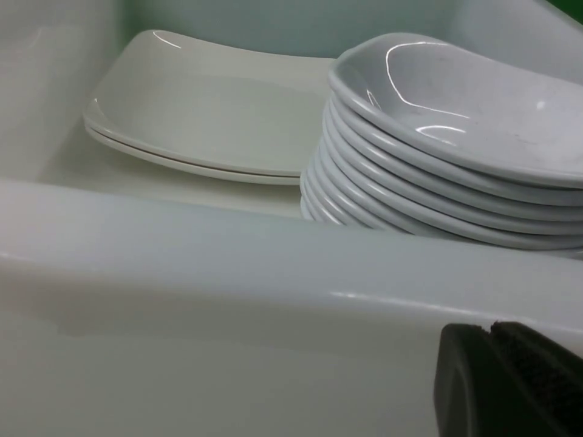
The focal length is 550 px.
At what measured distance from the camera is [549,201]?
0.185 metres

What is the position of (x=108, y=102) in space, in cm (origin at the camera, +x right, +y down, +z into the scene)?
(-15.3, -9.7, 45.7)

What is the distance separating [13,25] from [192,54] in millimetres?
224

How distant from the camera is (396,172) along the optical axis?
194mm

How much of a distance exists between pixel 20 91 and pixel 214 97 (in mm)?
187

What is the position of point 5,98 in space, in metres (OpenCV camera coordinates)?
(-0.180, -0.076, 0.343)

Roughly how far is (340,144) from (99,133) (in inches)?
9.80

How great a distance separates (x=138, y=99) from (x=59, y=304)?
0.384 m

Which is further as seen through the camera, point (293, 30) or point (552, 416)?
point (293, 30)

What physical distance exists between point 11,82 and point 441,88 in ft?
0.872

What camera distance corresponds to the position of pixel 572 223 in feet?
0.638

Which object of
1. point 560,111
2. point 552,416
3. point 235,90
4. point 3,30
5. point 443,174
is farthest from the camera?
point 235,90

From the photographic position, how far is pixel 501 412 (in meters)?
0.087

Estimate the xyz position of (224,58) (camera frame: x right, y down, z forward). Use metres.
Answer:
(-0.069, -0.164, 0.561)

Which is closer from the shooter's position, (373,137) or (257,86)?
(373,137)

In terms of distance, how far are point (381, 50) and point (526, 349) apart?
0.619ft

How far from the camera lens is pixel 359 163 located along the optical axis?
20.4cm

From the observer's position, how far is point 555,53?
393mm

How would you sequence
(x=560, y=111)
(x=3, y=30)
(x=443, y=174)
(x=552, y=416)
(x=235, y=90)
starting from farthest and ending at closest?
(x=235, y=90) → (x=3, y=30) → (x=560, y=111) → (x=443, y=174) → (x=552, y=416)

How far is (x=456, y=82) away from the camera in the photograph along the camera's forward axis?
0.901ft

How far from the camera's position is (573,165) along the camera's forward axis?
23.1cm

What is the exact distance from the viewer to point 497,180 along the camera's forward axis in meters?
0.183
